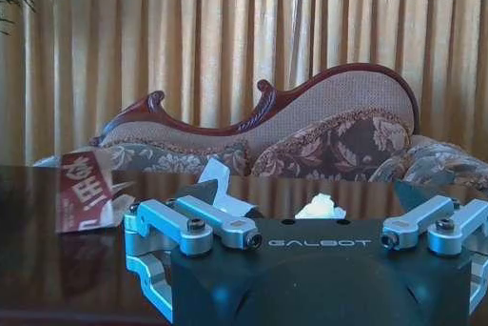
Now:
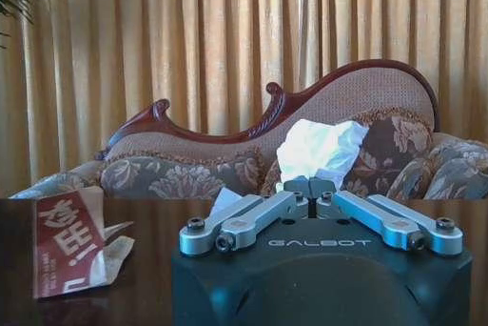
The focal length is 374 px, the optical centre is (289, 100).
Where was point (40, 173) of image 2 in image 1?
[35, 157]
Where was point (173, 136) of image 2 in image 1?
[166, 127]
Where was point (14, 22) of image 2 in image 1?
[18, 10]
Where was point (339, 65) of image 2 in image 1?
[328, 67]
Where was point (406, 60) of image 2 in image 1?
[392, 66]
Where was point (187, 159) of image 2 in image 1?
[179, 148]
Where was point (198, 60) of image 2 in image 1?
[193, 56]
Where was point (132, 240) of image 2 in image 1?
[133, 199]
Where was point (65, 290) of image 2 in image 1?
[80, 228]
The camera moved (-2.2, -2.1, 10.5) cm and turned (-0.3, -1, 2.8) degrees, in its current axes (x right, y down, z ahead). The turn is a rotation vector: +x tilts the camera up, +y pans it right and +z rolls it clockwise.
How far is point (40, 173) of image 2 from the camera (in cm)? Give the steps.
Same point in image 1: (35, 157)
Lens distortion: small
Without the rotation = (35, 157) rotated by (0.3, 1, -2.8) degrees = (48, 166)
Shift in x = 48 - 40 = 8 px, too small to triangulate
Estimated depth ≈ 239.8 cm
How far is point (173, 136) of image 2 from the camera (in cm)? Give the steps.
Same point in image 1: (166, 127)
Lens distortion: small
Without the rotation = (166, 127) rotated by (0.3, 1, -2.8) degrees = (175, 131)
Shift in y = 131 - 136 = -5 px, too small to triangulate
Estimated depth ≈ 183.8 cm
